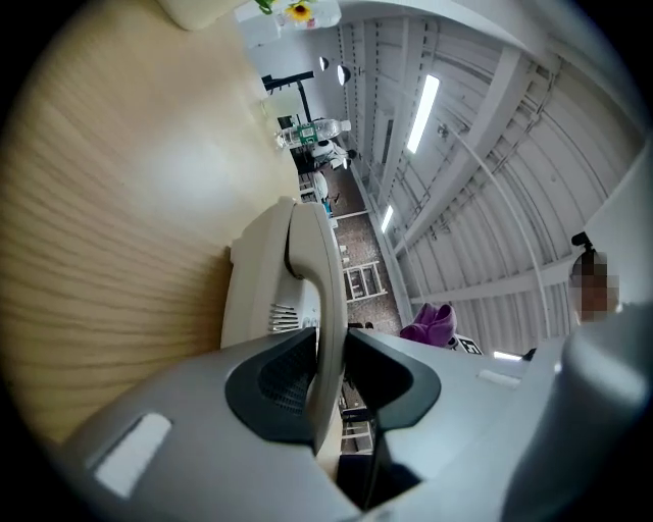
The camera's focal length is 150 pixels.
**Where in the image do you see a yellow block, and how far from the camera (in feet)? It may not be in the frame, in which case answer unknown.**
unknown

